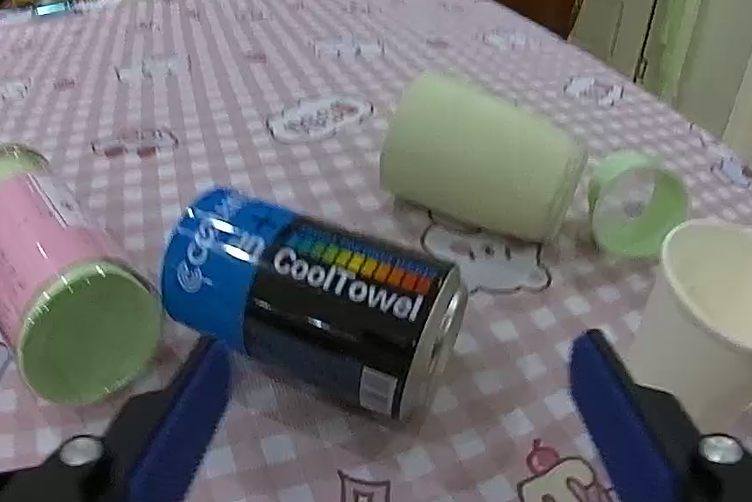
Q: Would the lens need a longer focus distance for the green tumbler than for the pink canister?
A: yes
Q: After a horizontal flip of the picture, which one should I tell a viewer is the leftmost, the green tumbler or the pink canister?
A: the green tumbler
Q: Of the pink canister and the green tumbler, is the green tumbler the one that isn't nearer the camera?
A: yes
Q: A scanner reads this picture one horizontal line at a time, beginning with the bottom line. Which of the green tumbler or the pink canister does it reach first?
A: the pink canister
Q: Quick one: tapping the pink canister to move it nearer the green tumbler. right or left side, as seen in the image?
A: left
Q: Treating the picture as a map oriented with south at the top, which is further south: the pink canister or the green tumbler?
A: the green tumbler
